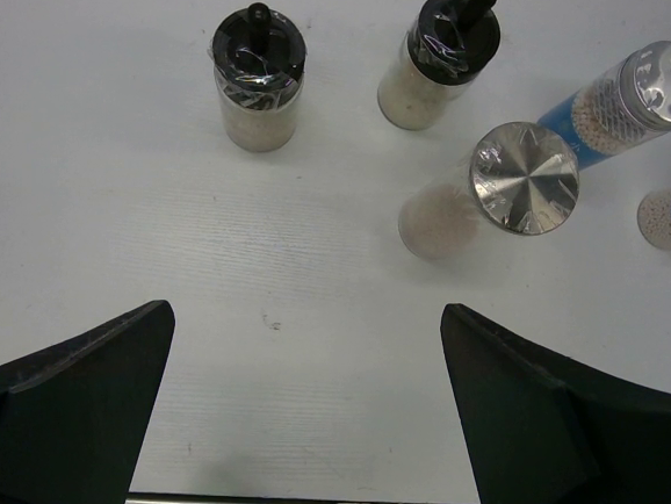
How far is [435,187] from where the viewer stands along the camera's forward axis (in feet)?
1.079

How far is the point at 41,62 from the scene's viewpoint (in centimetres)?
37.5

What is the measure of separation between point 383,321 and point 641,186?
0.293 metres

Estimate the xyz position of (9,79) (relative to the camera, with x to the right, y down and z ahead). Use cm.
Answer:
(-27.2, -14.4, 36.9)

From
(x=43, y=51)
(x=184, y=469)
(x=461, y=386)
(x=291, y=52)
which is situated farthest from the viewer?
(x=43, y=51)

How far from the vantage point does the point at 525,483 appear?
0.091 m

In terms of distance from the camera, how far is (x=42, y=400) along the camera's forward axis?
7.8 cm

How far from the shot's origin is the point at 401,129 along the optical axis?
1.370 ft

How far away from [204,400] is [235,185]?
7.04 inches

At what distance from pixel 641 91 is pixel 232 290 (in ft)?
1.050

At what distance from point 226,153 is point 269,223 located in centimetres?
7.1

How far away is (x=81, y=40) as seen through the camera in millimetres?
383

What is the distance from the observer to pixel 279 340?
0.374m

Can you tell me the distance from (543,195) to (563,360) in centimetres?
18.8

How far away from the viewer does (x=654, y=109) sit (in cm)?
29.0

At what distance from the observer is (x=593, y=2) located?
47.0cm

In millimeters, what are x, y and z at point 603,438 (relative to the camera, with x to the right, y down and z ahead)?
(39, 27, 66)

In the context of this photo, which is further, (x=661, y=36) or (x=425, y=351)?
(x=661, y=36)

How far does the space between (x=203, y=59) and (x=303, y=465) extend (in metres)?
0.356

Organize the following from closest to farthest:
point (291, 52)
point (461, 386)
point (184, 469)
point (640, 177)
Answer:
point (461, 386) < point (291, 52) < point (184, 469) < point (640, 177)

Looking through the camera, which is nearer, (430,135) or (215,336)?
(215,336)

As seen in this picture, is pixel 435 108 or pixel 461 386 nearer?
pixel 461 386

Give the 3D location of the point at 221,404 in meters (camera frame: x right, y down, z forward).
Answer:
(-0.092, 0.123, 0.360)
